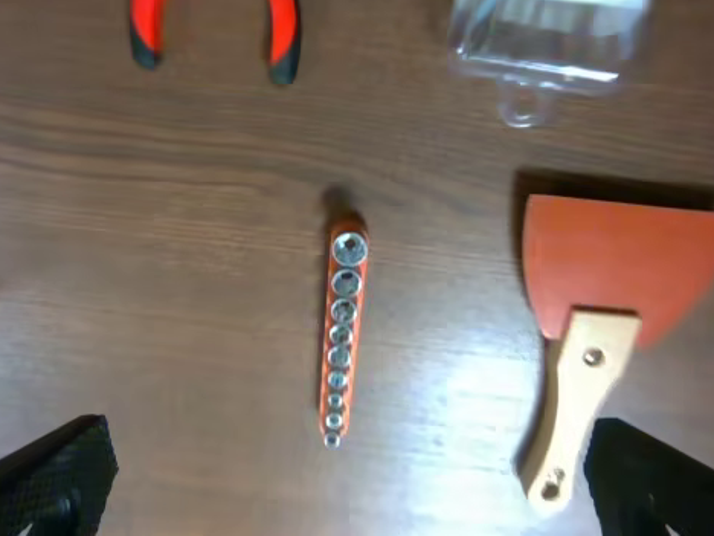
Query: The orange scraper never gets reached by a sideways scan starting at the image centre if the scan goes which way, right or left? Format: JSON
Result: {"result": "left"}
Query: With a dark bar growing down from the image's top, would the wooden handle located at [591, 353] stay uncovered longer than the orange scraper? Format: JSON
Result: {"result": "yes"}
